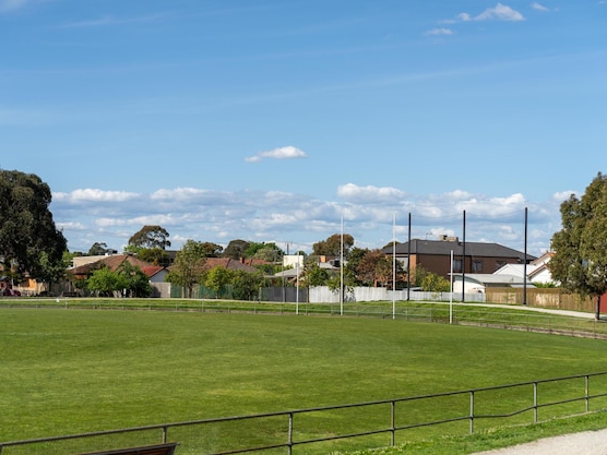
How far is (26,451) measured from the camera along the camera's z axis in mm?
20500

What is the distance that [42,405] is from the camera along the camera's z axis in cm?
2991

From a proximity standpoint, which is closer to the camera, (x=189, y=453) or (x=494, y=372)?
(x=189, y=453)

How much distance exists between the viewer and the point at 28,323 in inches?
2669

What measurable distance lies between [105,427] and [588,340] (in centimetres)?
4815

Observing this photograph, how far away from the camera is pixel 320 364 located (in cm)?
4345

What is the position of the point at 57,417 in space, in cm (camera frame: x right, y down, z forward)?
(-765, 591, 2755)

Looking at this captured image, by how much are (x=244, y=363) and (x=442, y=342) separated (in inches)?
805

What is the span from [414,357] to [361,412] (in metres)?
19.1

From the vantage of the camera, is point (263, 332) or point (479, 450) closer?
point (479, 450)

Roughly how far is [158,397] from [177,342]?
2238cm

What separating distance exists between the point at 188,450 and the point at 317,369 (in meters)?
20.6

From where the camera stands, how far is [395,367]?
4348 cm

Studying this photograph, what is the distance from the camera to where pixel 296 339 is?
57.5 meters

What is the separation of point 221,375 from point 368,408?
9.61 meters

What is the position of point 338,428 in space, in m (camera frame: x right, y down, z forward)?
(1.10, 6.22, 27.53)

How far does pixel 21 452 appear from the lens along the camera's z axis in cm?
2081

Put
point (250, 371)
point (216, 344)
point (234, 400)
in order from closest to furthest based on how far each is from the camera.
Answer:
point (234, 400)
point (250, 371)
point (216, 344)

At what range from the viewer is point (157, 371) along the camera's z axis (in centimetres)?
3969

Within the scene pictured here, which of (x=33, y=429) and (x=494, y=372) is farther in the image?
(x=494, y=372)

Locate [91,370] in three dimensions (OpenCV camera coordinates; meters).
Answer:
(-9.52, 6.41, 39.75)

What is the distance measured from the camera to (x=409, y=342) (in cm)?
5867

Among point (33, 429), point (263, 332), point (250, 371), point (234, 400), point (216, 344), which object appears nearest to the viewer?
point (33, 429)
